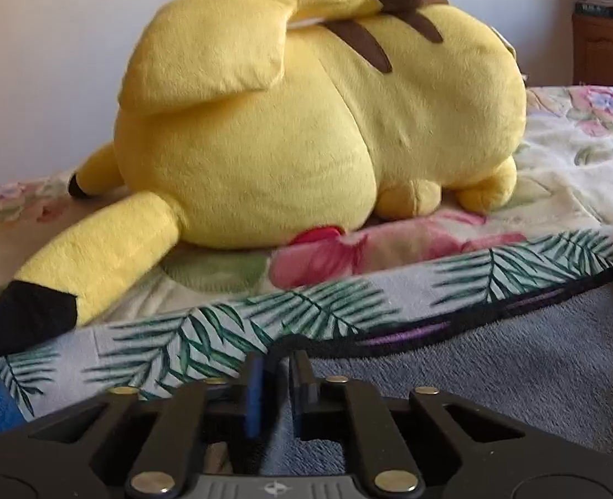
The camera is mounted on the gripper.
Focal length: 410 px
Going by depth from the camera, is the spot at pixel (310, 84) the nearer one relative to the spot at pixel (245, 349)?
no
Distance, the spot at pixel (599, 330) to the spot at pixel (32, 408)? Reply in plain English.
Estimated: 30.1 centimetres.
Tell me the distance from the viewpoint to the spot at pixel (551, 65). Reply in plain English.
That's 131.6 centimetres.
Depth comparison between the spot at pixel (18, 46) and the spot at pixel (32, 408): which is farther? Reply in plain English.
Probably the spot at pixel (18, 46).
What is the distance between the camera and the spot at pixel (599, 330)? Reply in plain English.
Looks like 17.2 centimetres.
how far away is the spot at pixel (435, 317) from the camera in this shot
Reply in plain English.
It's roughly 20.9 centimetres from the lens.
